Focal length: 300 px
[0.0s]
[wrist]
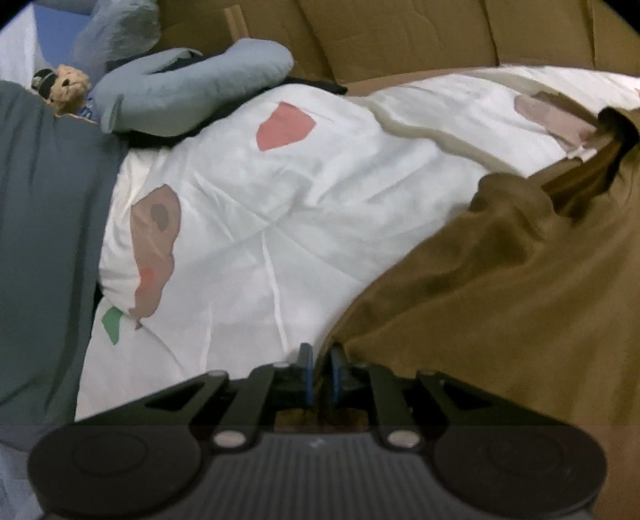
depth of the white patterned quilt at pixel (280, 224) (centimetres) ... 23.4
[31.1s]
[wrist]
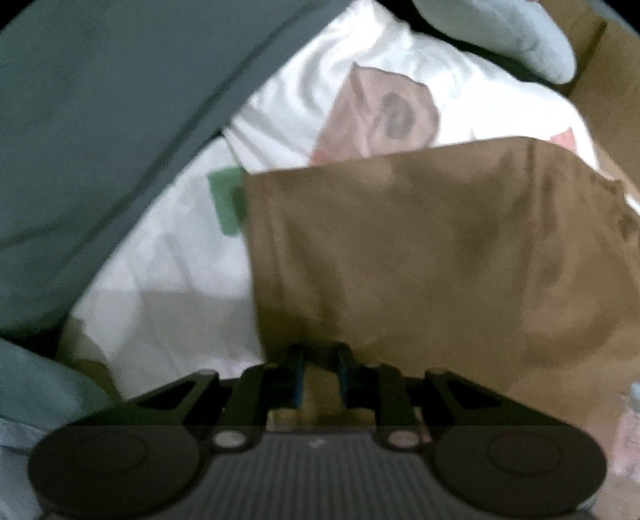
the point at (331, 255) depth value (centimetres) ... 17.3
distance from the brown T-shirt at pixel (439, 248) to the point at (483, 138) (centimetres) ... 9.3
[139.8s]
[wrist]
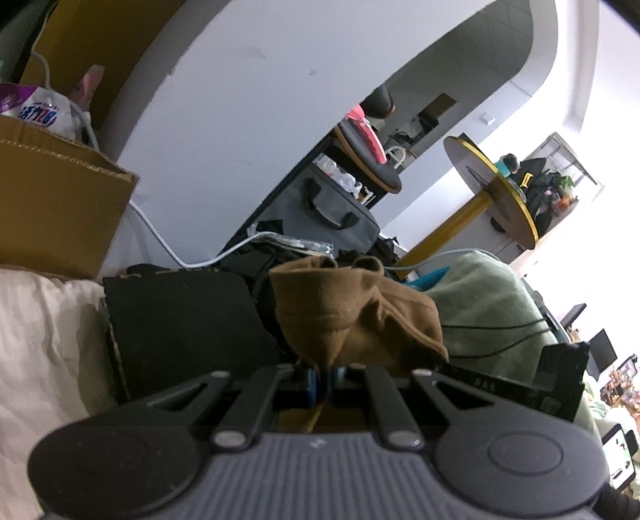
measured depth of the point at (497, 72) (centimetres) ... 203.5
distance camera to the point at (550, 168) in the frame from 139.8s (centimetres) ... 190.1
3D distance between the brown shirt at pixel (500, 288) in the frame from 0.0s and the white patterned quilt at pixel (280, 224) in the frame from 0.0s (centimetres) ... 16.9
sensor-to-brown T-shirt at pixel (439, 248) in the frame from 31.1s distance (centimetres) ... 16.9
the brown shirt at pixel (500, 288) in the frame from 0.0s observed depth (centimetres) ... 14.9
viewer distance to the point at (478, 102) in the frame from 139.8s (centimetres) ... 220.5
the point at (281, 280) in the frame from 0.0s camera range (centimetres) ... 20.7
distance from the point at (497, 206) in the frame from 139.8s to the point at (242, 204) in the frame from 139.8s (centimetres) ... 100.3
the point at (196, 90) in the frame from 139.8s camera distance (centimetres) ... 26.1
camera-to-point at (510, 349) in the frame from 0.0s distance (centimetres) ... 13.2
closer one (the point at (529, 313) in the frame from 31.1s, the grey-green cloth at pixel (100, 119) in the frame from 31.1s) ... grey-green cloth at pixel (100, 119) in the frame from 31.1s
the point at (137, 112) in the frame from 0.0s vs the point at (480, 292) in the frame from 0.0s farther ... point at (137, 112) in the frame from 0.0s
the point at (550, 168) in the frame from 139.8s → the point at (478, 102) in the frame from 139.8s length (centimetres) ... 96.3
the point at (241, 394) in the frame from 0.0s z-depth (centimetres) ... 7.9
